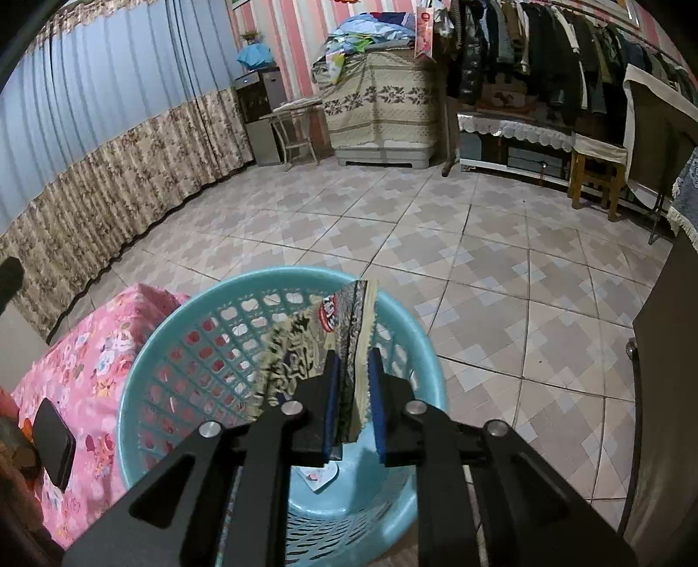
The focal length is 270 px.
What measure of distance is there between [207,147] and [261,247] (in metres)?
1.750

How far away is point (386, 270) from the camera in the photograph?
97.3 cm

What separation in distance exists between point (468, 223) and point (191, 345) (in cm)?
118.0

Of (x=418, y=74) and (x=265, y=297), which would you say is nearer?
(x=265, y=297)

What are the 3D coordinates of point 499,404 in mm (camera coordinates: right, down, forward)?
(372, 296, 552)

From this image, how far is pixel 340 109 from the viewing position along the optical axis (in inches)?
63.10

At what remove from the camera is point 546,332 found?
658 millimetres

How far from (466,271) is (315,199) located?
1019mm

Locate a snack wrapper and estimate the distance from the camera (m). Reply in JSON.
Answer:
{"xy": [306, 353], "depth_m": 0.145}

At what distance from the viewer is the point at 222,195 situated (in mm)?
2047

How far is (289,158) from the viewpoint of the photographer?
2301 millimetres

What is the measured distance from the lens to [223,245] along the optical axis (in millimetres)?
1346

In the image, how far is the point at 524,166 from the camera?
1336mm

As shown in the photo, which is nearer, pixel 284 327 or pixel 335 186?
pixel 284 327

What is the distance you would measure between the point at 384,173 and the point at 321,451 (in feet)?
6.055

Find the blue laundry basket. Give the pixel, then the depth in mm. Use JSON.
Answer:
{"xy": [175, 323], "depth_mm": 209}

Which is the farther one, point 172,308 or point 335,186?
point 335,186

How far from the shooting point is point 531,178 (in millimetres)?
1361

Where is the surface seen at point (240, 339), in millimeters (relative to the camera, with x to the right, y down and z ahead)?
(-116, 55, 262)
